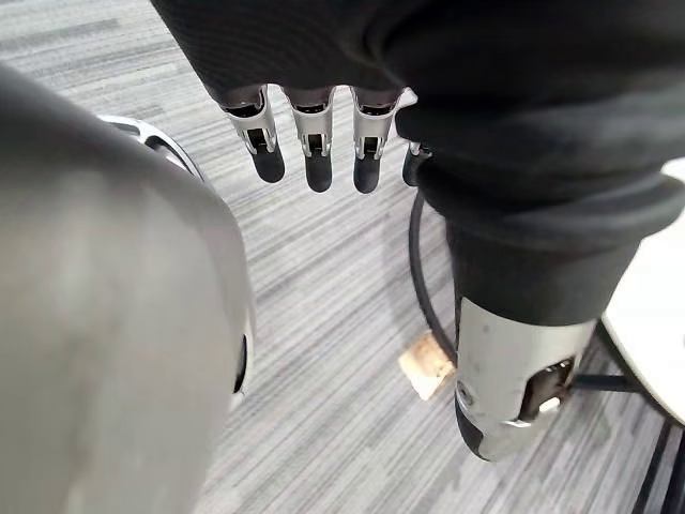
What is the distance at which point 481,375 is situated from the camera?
9.6 centimetres

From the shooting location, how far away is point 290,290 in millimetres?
617

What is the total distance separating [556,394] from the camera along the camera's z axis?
92 millimetres

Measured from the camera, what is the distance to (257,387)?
0.560 meters

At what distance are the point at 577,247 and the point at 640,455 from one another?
126.3 centimetres

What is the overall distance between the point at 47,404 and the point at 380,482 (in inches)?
24.10

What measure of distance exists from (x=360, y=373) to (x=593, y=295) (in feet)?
1.960

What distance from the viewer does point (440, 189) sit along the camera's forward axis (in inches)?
2.89

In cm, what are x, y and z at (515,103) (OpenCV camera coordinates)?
(2.6, -2.6, 5.1)

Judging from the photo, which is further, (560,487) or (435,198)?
(560,487)

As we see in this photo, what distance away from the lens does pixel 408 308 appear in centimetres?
70.6

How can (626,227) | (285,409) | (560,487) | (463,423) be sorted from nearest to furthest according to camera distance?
(626,227), (463,423), (285,409), (560,487)

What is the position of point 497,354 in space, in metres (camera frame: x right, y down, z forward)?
(0.040, 0.024, 0.089)

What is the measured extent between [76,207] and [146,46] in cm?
63.6

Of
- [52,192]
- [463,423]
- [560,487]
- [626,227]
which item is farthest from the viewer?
[560,487]

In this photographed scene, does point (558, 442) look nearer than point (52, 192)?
No

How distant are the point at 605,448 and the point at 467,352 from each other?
3.589ft

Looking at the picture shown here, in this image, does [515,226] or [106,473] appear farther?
[106,473]

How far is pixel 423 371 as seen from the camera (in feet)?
2.251

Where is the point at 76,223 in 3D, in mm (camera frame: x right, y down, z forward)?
(-128, -20, 150)

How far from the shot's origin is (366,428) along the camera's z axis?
615 mm

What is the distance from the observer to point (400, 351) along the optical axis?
26.66 inches

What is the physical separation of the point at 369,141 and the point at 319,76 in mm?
74
